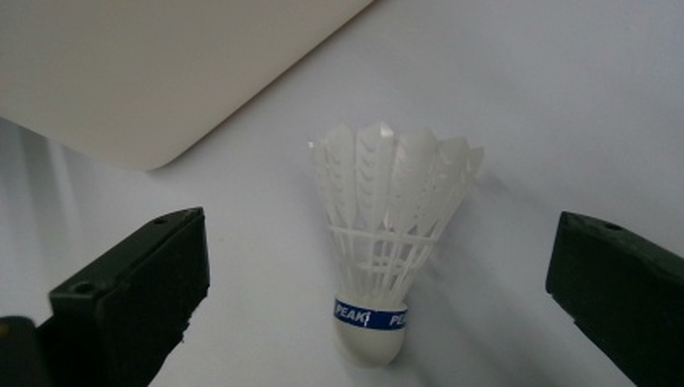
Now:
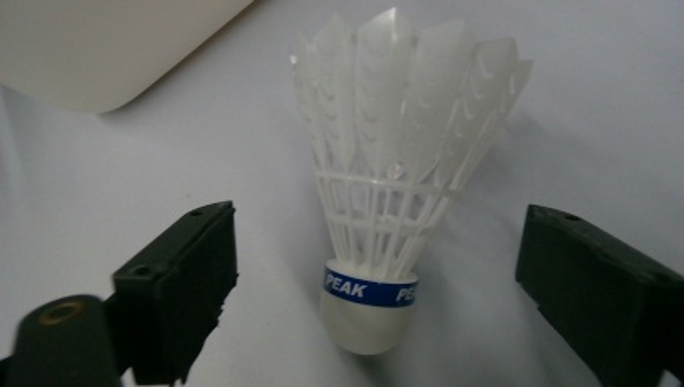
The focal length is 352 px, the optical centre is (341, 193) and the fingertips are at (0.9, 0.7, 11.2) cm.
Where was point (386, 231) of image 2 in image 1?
[382, 271]
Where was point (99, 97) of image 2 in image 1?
[143, 159]
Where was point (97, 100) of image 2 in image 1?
[142, 161]
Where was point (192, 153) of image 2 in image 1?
[225, 205]
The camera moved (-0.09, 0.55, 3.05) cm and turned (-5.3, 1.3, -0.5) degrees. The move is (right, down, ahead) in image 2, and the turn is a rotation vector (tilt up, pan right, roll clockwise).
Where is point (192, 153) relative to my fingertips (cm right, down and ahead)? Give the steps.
Same point in image 1: (225, 205)
Lens distortion: small
With the camera's turn undone = (225, 205) rotated by (5.3, -1.3, 0.5) degrees = (216, 171)
Shift in x = 216 - 192 = 24 px
Pixels from centre = 216 - 341 = -125 px
Depth = (focal length · move right - pixels from centre · move ahead) / shift = (352 · (-0.09) - (-125) · 3.05) / 24 = (-31.68 - (-381.25)) / 24 = 349.57 / 24 = 14.6 cm
Right of the camera = (x - centre x) · depth / focal length = (192 - 341) · 14.6 / 352 = -6.2 cm
Down from the camera = (y - centre y) · depth / focal length = (153 - 193) · 14.6 / 352 = -1.7 cm
Offset = (right, down, depth) - fingertips = (-6.2, -1.7, 14.6) - (0.9, 0.7, 11.2) = (-7.1, -2.4, 3.4) cm
Between the fingers? no
